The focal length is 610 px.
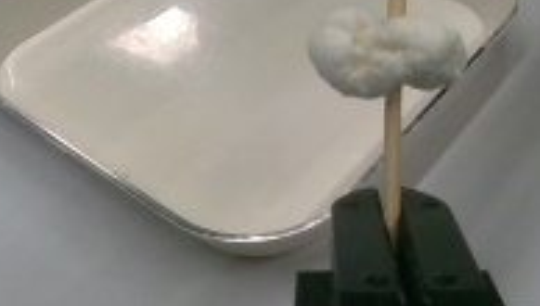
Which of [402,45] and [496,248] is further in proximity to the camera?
[496,248]

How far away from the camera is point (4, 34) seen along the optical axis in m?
0.223

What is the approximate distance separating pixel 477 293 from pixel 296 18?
0.556ft

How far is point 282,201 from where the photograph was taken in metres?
0.172

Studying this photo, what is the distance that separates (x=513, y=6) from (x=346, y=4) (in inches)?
2.46

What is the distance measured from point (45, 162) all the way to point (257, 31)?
0.086m

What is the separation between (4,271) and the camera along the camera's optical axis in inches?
6.53

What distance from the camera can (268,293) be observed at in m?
0.154

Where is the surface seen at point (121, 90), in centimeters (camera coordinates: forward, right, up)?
(21.0, -4.9, 2.0)

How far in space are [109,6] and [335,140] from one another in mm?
111

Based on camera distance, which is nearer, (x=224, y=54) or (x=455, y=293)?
(x=455, y=293)

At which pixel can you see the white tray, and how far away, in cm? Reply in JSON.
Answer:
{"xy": [79, 1], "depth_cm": 24.1}

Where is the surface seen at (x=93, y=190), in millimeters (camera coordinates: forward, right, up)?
(183, -52, -11)

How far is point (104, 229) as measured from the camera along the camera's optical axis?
0.173 m

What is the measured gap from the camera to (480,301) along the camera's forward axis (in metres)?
0.074

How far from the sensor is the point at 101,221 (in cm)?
17.5

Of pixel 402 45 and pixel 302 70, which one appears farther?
pixel 302 70

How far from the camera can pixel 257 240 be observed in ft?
0.473
